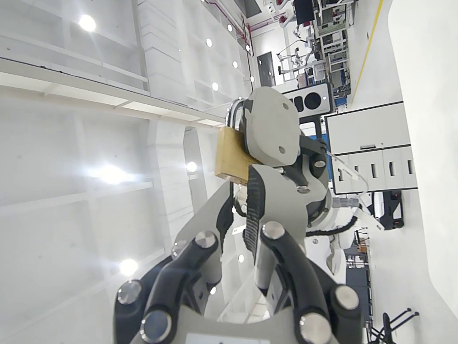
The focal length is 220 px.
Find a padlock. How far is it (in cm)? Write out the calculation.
Location: (231, 156)
Endpoints: (226, 179), (242, 136)
Size in the image = √((242 - 226)² + (179 - 136)²) = 46 px
True size ≈ 3.1 cm
Distance = focal length · true size / size in the image = 220 · 3.1 / 46 = 14.8 cm
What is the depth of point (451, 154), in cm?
30.1
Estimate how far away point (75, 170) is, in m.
2.927
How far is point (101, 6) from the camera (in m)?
3.466
